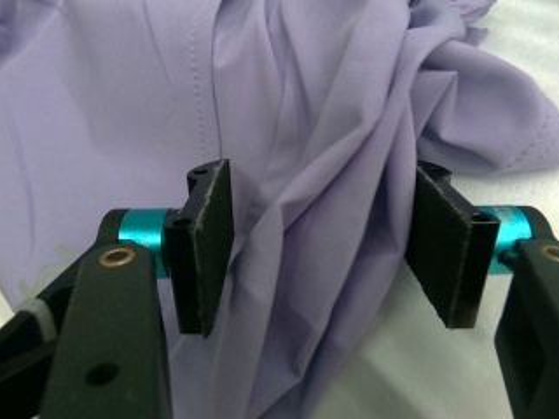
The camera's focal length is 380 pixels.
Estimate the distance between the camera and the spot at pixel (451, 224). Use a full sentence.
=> Along the camera's viewing axis, the spot at pixel (451, 224) is 70 millimetres out.
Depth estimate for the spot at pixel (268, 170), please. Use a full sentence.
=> The spot at pixel (268, 170) appears at a camera distance of 101 millimetres.
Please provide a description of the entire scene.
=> A crumpled piece of light purple fabric with visible stitching lies on a pale surface. Two black gripper jaws, each attached to a shiny teal cylindrical part, are positioned on either side of a gathered section of the fabric. Dark mechanical arms are visible in the lower corners of the picture.
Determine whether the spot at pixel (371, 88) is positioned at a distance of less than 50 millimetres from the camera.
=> no
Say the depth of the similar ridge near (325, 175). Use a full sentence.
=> From the viewpoint of this photo, the similar ridge near (325, 175) is 79 millimetres away.
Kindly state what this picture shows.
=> The picture shows a two-fingered gripper with its open jaws on either side of folded purple fabric resting on a whitish surface.
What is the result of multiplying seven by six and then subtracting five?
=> The result is thirty-seven.
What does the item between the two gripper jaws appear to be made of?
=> It appears to be made of a soft, thin woven fabric.
